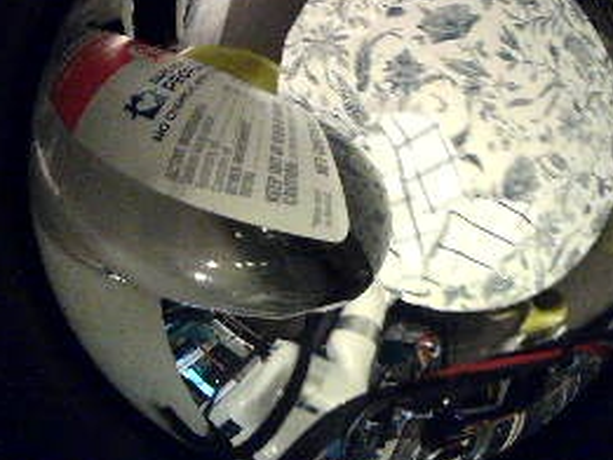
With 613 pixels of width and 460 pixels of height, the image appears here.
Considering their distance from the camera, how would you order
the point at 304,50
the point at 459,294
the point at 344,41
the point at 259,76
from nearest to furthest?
the point at 344,41 → the point at 304,50 → the point at 459,294 → the point at 259,76

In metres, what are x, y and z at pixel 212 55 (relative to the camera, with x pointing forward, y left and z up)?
(0.442, 0.435, 0.618)

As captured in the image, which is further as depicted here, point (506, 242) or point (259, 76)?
point (259, 76)

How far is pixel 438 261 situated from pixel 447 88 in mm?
277

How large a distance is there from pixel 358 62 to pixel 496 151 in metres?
0.293

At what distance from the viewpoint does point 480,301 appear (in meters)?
0.287

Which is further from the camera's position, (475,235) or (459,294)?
(459,294)

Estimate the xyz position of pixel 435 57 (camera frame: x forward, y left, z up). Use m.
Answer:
(0.134, -0.196, 0.260)

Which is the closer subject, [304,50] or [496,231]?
[496,231]

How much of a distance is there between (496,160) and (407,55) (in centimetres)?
24.1

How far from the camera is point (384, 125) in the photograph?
0.190m

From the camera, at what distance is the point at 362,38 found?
172 mm

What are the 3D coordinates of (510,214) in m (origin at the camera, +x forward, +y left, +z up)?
(0.172, -0.329, -0.010)

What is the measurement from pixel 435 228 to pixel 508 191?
167 millimetres

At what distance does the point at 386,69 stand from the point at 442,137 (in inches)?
6.00

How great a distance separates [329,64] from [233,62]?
23.40 inches

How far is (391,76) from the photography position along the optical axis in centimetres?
18.7

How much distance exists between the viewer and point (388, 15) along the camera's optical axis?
125mm

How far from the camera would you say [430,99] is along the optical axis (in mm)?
176

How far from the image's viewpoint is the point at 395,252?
0.787 feet

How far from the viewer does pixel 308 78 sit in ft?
0.854

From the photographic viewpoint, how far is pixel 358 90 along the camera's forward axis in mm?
226

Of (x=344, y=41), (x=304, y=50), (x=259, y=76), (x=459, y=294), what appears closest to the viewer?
(x=344, y=41)
